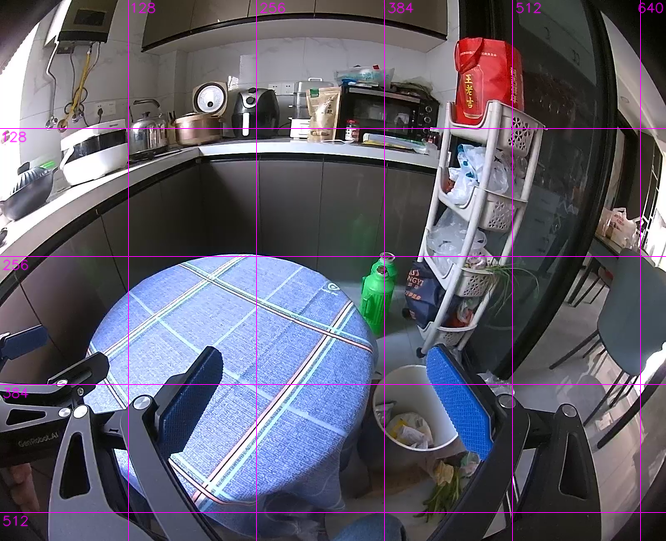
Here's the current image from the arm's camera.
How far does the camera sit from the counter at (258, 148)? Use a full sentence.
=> In camera coordinates, the counter at (258, 148) has a depth of 105.4 cm.
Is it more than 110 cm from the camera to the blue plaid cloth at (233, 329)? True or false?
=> False.
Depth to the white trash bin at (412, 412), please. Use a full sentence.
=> The range from the camera to the white trash bin at (412, 412) is 55.4 cm.
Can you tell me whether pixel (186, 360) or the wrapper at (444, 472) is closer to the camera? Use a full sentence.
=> Of pixel (186, 360) and the wrapper at (444, 472), the shallower in depth is pixel (186, 360).
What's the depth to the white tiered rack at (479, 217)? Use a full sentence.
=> The camera sees the white tiered rack at (479, 217) at a depth of 69.7 cm.
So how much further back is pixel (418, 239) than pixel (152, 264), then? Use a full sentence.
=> Seen from the camera, pixel (418, 239) lies further off than pixel (152, 264) by about 48.6 cm.
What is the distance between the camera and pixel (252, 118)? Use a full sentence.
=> Looking through the camera, pixel (252, 118) is about 110.1 cm away.
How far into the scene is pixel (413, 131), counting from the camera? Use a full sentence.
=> From the viewpoint of this photo, pixel (413, 131) is 120.1 cm away.
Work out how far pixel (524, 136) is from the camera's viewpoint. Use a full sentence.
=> The camera's distance to pixel (524, 136) comes out to 52.3 cm.
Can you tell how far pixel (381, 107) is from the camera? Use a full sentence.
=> Looking through the camera, pixel (381, 107) is about 118.8 cm away.
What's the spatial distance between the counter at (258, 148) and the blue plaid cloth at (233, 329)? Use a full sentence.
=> The distance of the counter at (258, 148) from the blue plaid cloth at (233, 329) is about 94.4 cm.
